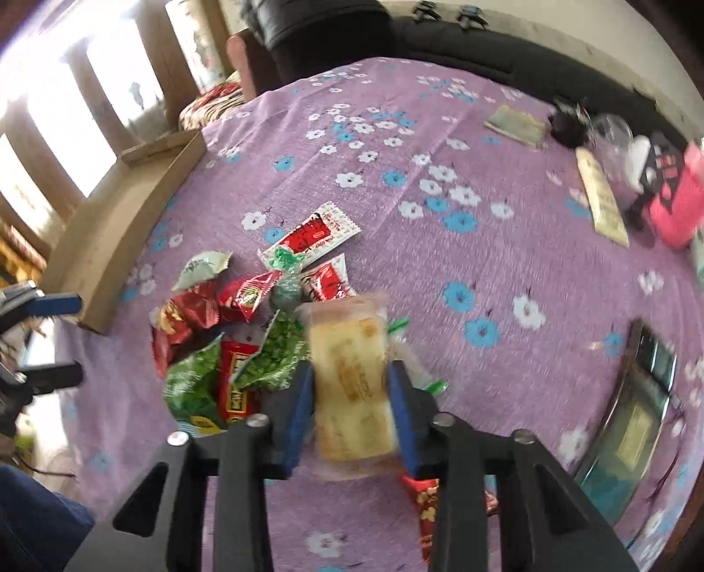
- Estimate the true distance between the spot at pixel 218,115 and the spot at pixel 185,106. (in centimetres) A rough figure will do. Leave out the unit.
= 145
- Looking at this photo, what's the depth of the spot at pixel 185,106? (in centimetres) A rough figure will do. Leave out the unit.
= 206
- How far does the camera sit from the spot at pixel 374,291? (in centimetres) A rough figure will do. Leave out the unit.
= 18
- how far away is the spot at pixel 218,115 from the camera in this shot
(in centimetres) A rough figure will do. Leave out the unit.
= 142
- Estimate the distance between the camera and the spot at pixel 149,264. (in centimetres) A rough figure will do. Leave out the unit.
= 22
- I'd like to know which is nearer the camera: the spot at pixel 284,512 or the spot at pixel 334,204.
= spot at pixel 284,512
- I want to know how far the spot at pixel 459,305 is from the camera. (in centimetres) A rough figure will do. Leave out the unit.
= 17
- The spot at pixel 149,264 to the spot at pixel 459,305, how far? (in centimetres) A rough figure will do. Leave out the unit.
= 29
